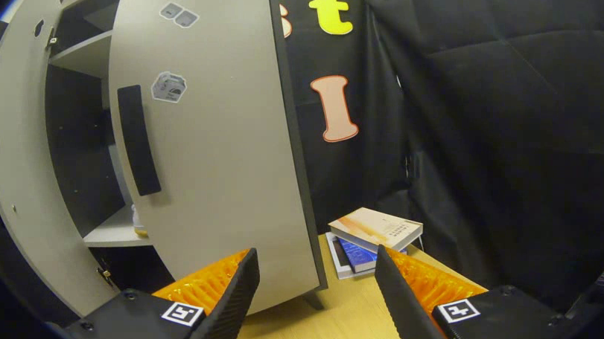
the spot at x=459, y=163 z distance from camera: 78.0 cm.
distance camera to the spot at x=519, y=181: 53.1 cm.
distant one of the spot at x=455, y=229, the spot at x=316, y=240: The spot at x=455, y=229.
camera-to-spot at x=220, y=60 distance: 29.7 cm.
the spot at x=252, y=230 depth estimate: 37.1 cm.
the spot at x=402, y=88 range from camera: 95.3 cm.
dist the spot at x=252, y=230 to the spot at x=455, y=229: 92.8 cm.
